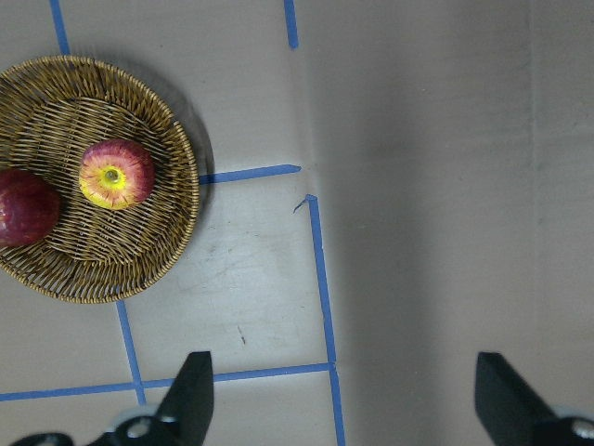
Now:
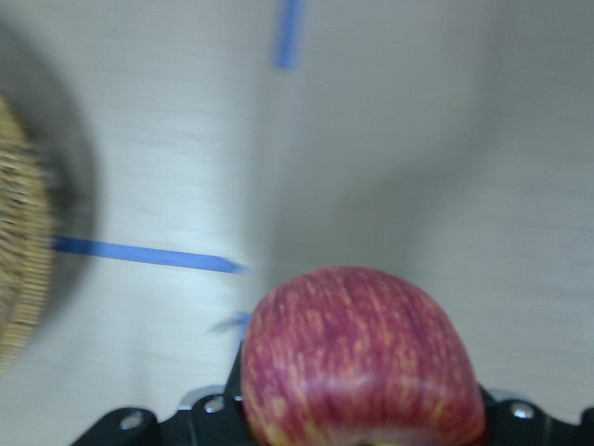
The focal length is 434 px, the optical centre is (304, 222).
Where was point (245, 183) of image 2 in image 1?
[293, 115]
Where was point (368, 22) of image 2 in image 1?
out of view
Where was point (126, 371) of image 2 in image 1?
[247, 252]
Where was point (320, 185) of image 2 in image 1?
[335, 105]
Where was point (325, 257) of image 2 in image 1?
[348, 147]
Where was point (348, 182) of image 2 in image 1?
[350, 99]
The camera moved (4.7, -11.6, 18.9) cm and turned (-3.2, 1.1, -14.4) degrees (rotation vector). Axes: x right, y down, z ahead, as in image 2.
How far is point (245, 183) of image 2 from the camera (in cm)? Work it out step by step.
In image 1: (293, 115)
Lens distortion: small
With the camera's turn undone = (293, 115) rotated by (3.2, -1.1, 14.4) degrees = (315, 89)
Shift in y = 89 - 183 = -94 px
Pixels from centre = 89 - 222 = -133 px
Depth = (focal length · move down - pixels from centre · move ahead) / shift = (434 · (-11.6) - (-133) · 18.9) / (-94) = (-5034.4 - (-2513.7)) / (-94) = -2520.7 / (-94) = 26.8 cm
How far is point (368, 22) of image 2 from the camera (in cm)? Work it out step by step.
In image 1: out of view, so can't triangulate
Depth by eye ≈ 24.0 cm
